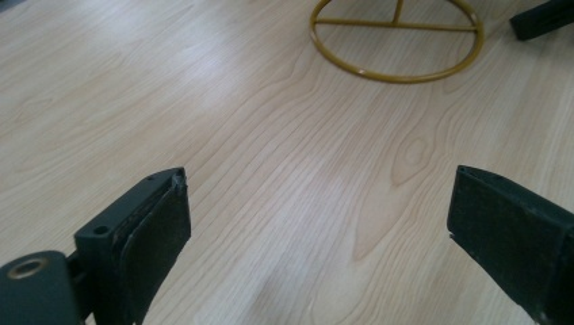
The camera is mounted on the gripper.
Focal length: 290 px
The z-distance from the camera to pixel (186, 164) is 21.2 centimetres.
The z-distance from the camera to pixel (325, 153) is 20.8 centimetres.
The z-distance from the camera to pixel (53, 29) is 31.8 centimetres.
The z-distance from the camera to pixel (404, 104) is 22.7 centimetres.
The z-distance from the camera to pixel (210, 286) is 16.6 centimetres.
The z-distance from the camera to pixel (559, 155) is 19.5 centimetres.
